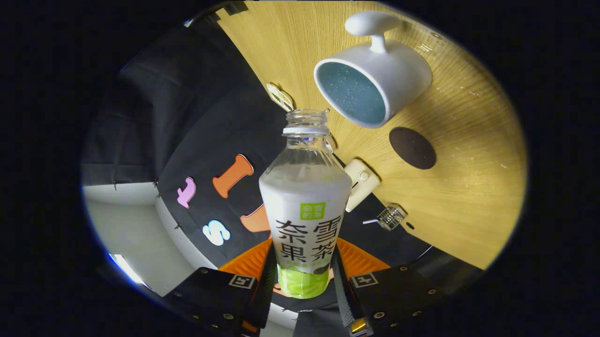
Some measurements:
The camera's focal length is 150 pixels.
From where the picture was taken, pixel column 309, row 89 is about 345 mm away.
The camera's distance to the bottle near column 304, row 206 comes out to 79 mm.
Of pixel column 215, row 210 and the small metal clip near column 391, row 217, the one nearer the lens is the small metal clip near column 391, row 217.
